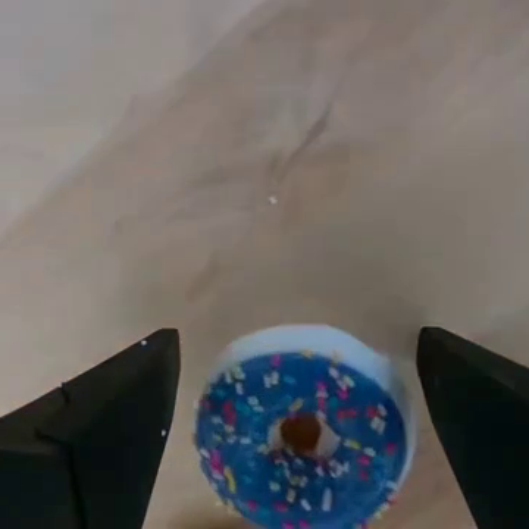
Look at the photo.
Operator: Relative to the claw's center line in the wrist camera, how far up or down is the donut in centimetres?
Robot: down by 0.7 cm
